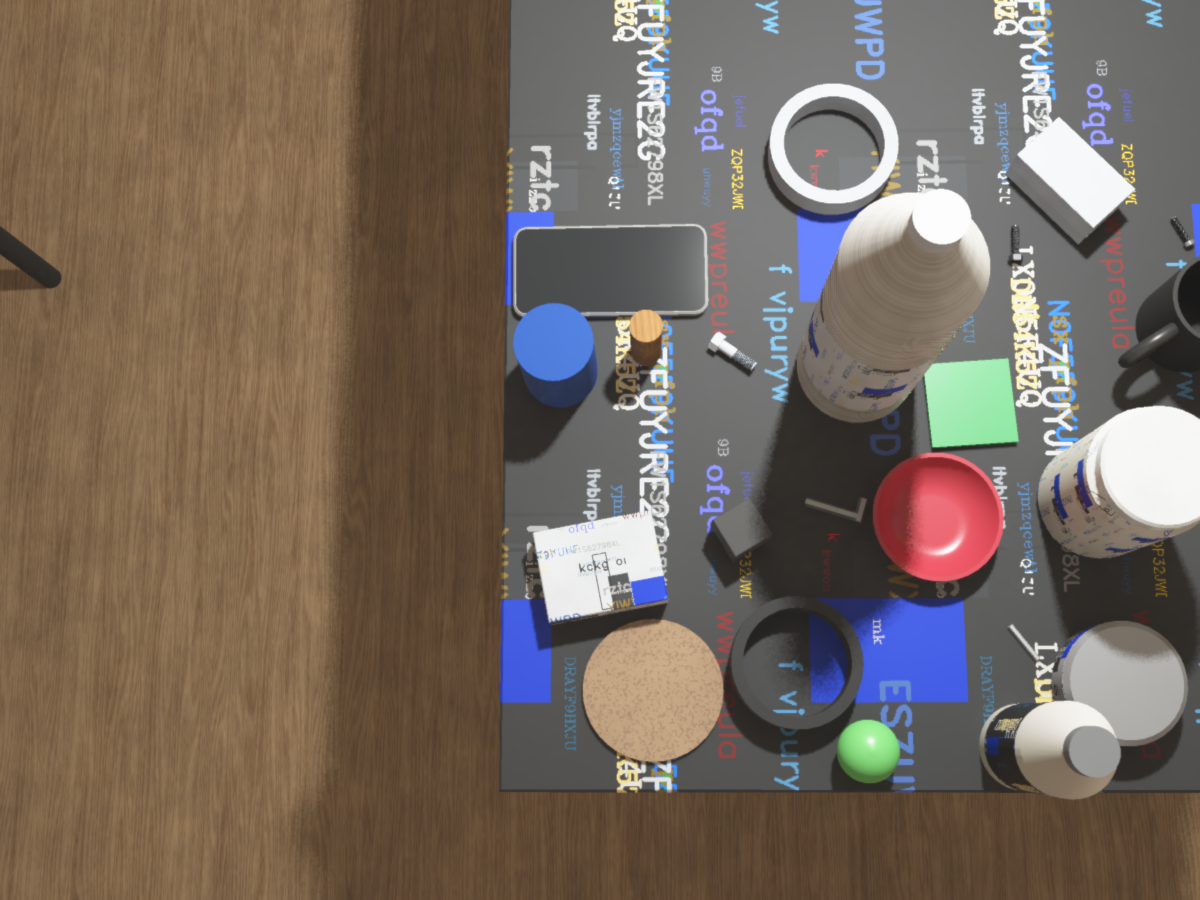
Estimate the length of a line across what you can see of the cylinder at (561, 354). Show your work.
Actual size ≈ 5.3 cm
Endpoints: (518, 360), (594, 350)
Apparent size = sqrt((594 - 518)^2 + (360 - 350)^2) = 77 px
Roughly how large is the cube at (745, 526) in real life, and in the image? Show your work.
Actual size ≈ 3.3 cm
Endpoints: (721, 541), (761, 517)
Apparent size = sqrt((761 - 721)^2 + (541 - 517)^2) = 47 px
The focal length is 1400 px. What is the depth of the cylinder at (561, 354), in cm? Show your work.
Depth = focal length * actual size / apparent size = 1400 * 5.3 / 77 = 96.4 cm
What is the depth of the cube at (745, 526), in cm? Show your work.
Depth = focal length * actual size / apparent size = 1400 * 3.3 / 47 = 98.3 cm
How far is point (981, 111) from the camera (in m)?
1.079
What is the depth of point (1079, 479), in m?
0.916
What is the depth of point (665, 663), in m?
1.002
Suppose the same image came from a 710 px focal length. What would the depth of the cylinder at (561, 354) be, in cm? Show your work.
Depth = focal length * actual size / apparent size = 710 * 5.3 / 77 = 48.9 cm
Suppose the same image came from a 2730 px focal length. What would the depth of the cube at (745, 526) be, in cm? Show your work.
Depth = focal length * actual size / apparent size = 2730 * 3.3 / 47 = 191.7 cm
